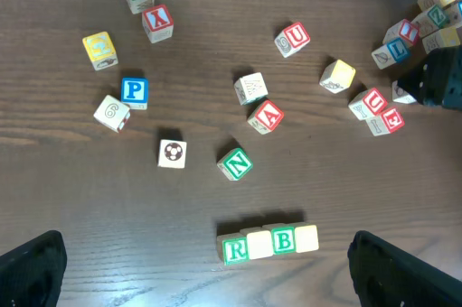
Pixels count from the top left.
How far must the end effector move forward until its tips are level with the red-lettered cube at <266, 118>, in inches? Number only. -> 11
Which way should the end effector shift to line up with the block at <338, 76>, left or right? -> right
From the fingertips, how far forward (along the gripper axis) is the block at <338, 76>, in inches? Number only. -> 13
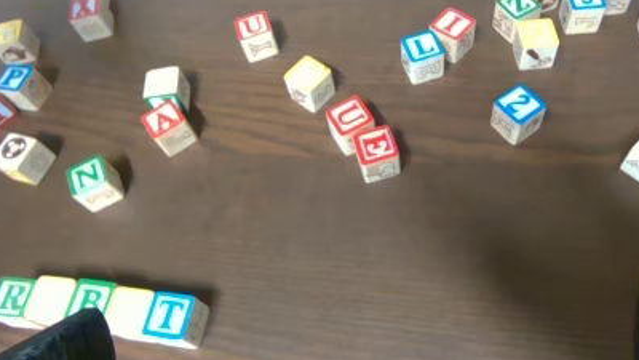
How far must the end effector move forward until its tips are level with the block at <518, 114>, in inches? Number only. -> 12
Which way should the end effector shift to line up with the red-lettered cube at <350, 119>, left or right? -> left
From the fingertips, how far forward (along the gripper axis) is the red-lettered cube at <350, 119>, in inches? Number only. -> 13
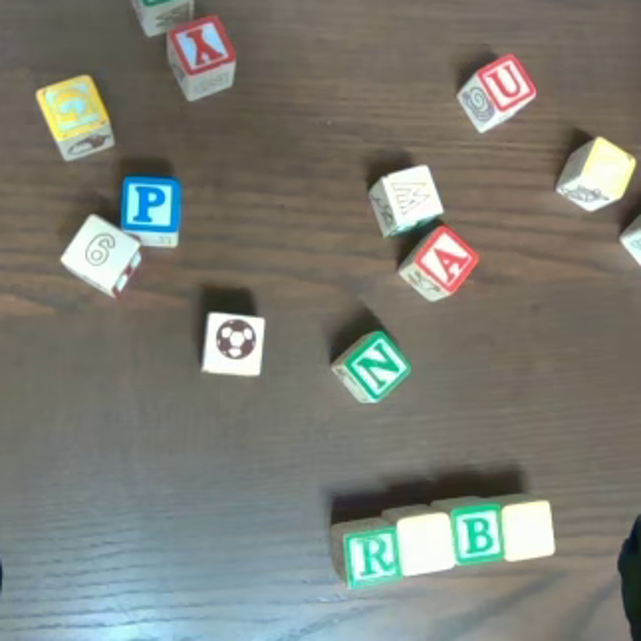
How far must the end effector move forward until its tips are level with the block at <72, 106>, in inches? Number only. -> 11
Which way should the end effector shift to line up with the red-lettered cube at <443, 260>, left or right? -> right
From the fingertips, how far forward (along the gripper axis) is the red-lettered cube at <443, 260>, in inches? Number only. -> 11
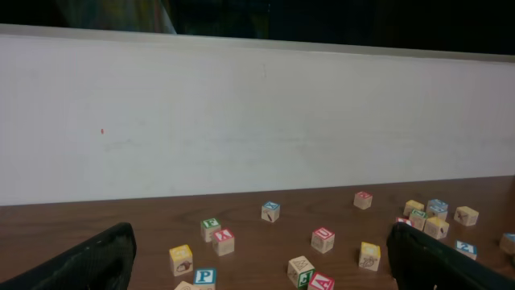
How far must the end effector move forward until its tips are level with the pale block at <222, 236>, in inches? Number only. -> 11
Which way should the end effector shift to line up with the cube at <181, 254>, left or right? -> left
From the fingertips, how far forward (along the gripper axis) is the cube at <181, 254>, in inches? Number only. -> 9
